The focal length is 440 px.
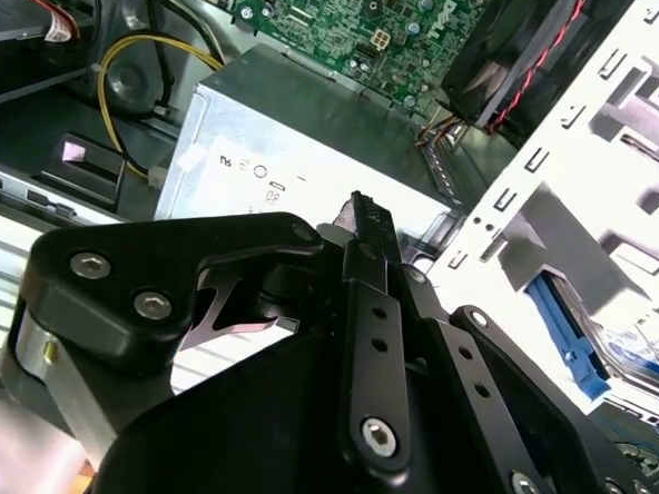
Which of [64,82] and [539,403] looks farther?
[64,82]

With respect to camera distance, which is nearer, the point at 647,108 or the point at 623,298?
the point at 623,298

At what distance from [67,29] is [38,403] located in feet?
0.874

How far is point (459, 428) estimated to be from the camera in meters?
0.077

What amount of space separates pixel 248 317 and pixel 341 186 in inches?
4.67

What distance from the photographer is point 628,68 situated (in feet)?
0.550

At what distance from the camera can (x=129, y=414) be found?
69mm

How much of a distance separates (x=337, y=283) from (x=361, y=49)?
9.62 inches

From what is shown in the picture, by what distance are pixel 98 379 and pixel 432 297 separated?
0.273 ft

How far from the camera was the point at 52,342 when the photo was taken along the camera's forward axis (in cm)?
7.6

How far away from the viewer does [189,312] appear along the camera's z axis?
79mm

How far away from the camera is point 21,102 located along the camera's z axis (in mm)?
301

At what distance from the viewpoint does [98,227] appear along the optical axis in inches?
3.42

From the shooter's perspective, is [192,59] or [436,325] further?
[192,59]

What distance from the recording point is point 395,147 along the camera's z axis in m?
0.261

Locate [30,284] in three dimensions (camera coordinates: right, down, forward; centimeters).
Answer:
(-5.0, 0.6, 7.4)

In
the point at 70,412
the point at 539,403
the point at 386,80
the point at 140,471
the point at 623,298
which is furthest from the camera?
the point at 386,80

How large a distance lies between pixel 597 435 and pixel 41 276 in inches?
4.33

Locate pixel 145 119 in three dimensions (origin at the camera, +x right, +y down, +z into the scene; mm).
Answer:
(-147, -102, 352)

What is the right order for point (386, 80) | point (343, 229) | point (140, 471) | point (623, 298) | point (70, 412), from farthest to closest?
point (386, 80) → point (623, 298) → point (343, 229) → point (70, 412) → point (140, 471)

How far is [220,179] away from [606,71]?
0.171m

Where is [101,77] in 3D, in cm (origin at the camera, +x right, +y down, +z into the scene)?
(-14.6, -10.9, 28.2)

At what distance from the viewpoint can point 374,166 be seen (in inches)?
8.46
